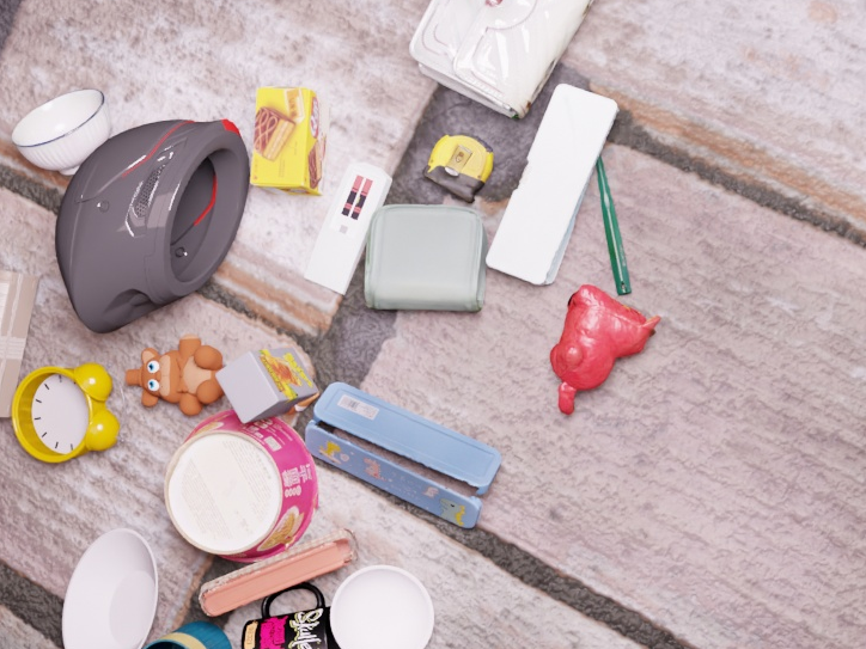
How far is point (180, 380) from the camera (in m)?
1.23
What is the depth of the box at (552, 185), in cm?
112.1
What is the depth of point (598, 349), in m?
1.06
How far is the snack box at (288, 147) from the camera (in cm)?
119.7
